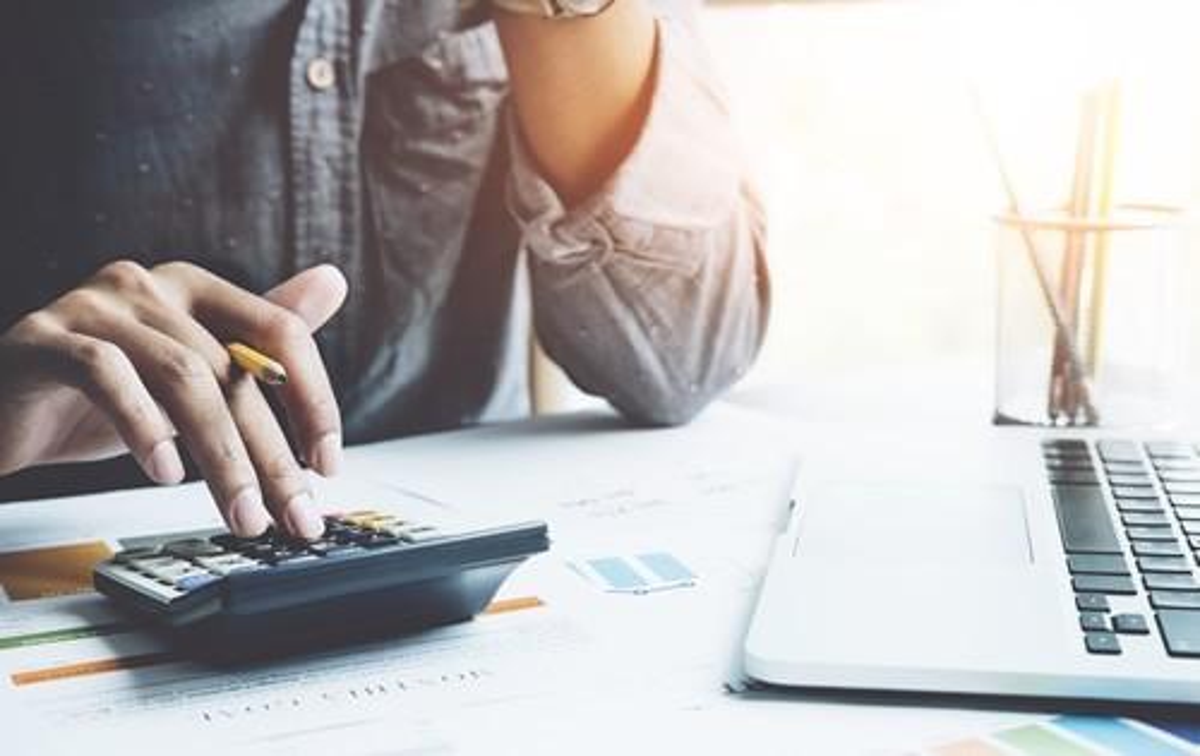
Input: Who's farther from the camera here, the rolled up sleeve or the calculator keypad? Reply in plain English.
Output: When the rolled up sleeve and the calculator keypad are compared by camera distance, the farther is the rolled up sleeve.
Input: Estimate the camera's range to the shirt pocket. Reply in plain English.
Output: The camera is separated from the shirt pocket by 1351 mm.
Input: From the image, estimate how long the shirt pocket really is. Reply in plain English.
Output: The physical length of the shirt pocket comes to roughly 149 mm.
